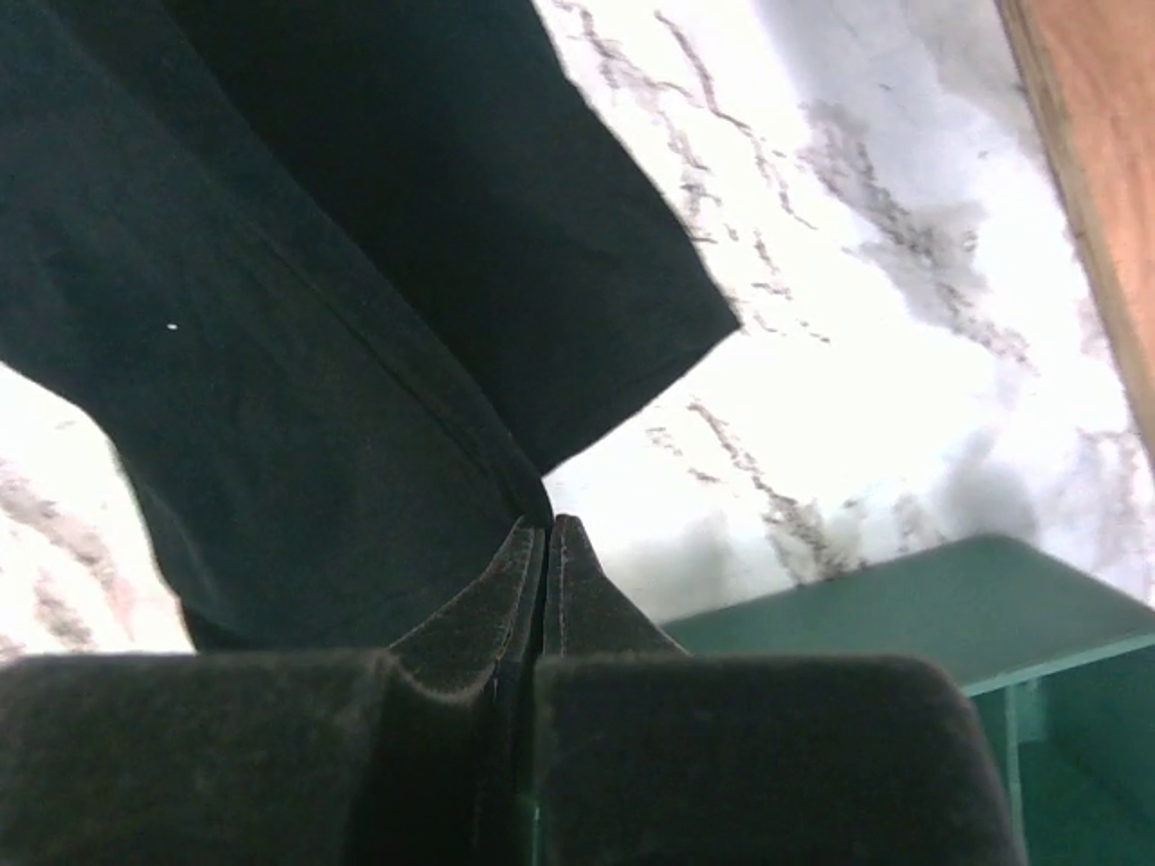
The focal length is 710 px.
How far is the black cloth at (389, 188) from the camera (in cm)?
22.7
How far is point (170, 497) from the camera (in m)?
0.236
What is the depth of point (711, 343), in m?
0.247
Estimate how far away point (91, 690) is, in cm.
3.3
